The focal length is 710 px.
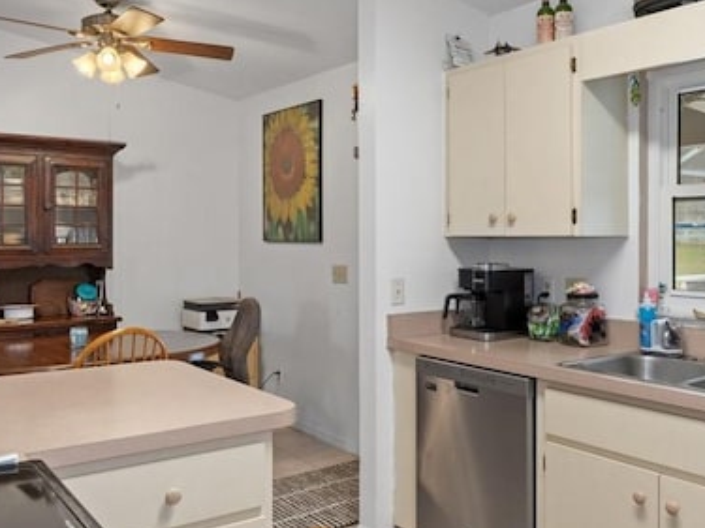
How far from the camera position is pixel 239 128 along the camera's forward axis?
545 centimetres

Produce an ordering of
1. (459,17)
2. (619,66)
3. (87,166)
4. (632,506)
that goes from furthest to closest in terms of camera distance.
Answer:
1. (87,166)
2. (459,17)
3. (619,66)
4. (632,506)

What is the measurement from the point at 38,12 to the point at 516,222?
308 cm

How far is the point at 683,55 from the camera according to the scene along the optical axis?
228cm

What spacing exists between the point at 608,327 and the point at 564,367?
631 mm

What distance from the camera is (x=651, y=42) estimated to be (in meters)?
2.37

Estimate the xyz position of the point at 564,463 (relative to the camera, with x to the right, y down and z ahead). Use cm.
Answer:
(69, 64, 229)

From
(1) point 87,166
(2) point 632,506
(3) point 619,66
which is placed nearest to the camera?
(2) point 632,506

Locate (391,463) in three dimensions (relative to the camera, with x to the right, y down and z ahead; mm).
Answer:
(167, 841, 3014)

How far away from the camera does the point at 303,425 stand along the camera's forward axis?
4.77 meters

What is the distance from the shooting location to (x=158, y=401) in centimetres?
164

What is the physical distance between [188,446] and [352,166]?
2.97 meters

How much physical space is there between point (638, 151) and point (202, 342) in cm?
239

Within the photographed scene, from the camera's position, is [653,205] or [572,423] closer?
[572,423]

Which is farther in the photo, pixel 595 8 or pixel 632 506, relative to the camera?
pixel 595 8

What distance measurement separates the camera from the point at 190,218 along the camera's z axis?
17.3 feet

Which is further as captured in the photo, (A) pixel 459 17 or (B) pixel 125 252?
(B) pixel 125 252

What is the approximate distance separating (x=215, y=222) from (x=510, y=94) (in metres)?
3.05

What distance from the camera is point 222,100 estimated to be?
537cm

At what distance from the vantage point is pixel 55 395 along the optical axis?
66.7 inches

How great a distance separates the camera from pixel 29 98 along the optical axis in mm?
4659

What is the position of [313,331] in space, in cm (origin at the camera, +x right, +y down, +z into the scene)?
(-26, 44, 464)

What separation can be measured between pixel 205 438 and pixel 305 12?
2686 millimetres
